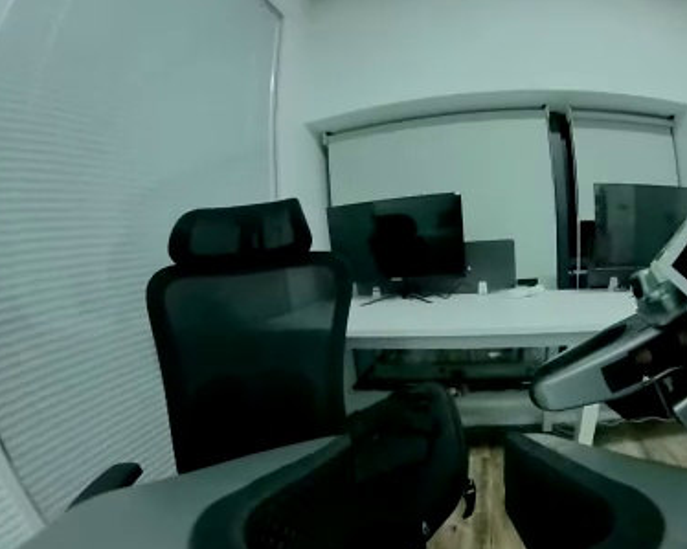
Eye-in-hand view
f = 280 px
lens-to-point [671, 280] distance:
3.4 inches
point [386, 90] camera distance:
57.0 inches
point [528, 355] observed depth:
70.2 inches
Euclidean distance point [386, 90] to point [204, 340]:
59.7 inches
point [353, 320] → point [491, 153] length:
47.7 inches
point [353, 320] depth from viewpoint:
40.1 inches
